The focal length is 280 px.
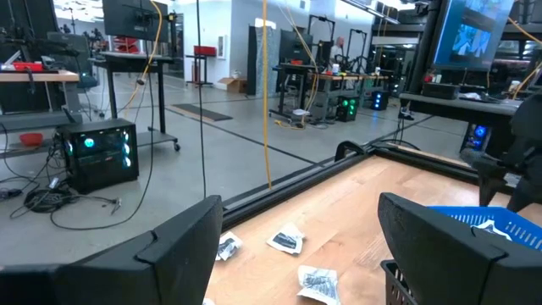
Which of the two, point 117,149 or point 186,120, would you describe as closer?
point 117,149

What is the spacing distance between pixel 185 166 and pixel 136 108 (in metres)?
1.756

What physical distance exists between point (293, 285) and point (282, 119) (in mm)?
3686

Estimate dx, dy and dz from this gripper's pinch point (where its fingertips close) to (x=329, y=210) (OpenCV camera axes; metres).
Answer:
(0.085, 0.075, 0.358)

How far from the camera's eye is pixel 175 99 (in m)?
4.291

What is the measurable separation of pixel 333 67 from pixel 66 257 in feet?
11.967

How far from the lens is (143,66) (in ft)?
7.521

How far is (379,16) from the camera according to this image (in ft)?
14.073

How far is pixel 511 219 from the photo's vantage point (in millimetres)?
389

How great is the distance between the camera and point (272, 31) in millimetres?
4481

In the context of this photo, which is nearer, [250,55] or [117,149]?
[117,149]

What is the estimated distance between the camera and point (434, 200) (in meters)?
0.544

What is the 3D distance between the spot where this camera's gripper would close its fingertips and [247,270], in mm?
246

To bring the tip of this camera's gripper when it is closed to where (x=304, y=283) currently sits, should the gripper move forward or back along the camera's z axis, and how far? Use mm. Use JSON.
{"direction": "forward", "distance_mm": 192}

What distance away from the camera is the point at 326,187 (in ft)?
1.815

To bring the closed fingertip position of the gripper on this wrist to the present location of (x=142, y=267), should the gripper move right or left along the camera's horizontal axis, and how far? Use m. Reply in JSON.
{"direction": "left", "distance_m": 0.037}

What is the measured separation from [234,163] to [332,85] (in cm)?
234.5

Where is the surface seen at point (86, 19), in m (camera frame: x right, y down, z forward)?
(-2.591, -1.878, 3.765)

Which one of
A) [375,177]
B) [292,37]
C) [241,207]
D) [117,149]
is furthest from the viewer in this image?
[292,37]

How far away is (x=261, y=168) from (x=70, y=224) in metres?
1.348

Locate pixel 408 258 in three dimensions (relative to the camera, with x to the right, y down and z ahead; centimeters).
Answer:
(4.3, 3.3, 8.6)

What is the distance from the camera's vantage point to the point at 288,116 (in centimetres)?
384.5

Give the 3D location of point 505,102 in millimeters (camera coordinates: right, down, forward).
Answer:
(873, -200, 1021)

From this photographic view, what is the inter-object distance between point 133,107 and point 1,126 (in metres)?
1.993

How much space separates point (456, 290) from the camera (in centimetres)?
6.7

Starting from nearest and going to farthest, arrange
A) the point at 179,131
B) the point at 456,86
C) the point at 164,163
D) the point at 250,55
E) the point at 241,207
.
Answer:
1. the point at 241,207
2. the point at 456,86
3. the point at 164,163
4. the point at 179,131
5. the point at 250,55

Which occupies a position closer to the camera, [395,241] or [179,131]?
[395,241]
